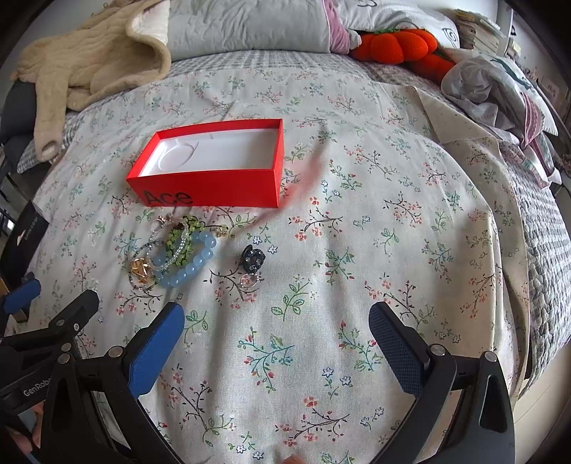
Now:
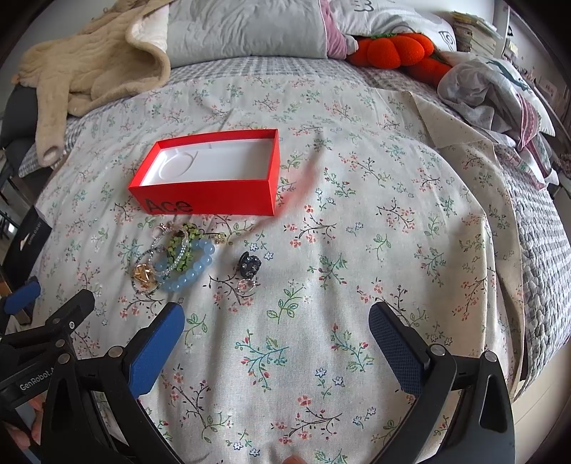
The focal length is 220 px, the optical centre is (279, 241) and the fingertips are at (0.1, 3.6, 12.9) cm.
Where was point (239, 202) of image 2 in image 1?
[242, 193]
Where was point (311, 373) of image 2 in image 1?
[318, 373]
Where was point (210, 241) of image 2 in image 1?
[211, 234]
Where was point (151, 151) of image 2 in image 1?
[150, 141]
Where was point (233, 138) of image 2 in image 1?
[236, 128]
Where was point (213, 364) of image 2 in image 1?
[214, 364]
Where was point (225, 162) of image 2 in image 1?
[227, 152]
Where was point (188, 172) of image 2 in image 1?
[189, 163]
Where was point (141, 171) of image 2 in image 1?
[139, 162]
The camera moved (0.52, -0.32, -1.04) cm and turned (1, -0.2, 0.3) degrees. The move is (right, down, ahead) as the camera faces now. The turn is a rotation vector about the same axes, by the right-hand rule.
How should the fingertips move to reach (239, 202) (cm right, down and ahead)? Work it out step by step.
Match in image 1: (242, 193)
Lens distortion: small
Without the rotation = (242, 193) rotated by (-1, 0.2, -0.3) degrees = (243, 197)
Shift in y = 197 - 202 = -5 px, too small to triangulate
Depth by eye: about 23.3 cm
Right of the camera = (x - centre x) * depth / focal length = (239 - 279) * 23.3 / 220 = -4.2 cm
Down from the camera = (y - centre y) * depth / focal length = (202 - 241) * 23.3 / 220 = -4.1 cm
From the fingertips = (right, down, depth) - fingertips = (-4.2, -4.1, 23.3) - (0.1, 3.6, 12.9) = (-4.3, -7.7, 10.4) cm
Would closing now pinch that exact spot? no
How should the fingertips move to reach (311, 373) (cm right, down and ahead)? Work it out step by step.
Match in image 1: (318, 373)
Lens distortion: too large to triangulate
Depth by eye: about 16.6 cm
Right of the camera: about 2.8 cm
Down from the camera: about 11.5 cm
From the fingertips = (right, down, depth) - fingertips = (2.8, 11.5, 16.6) - (0.1, 3.6, 12.9) = (2.7, 7.9, 3.7) cm
Would closing now pinch that exact spot? no
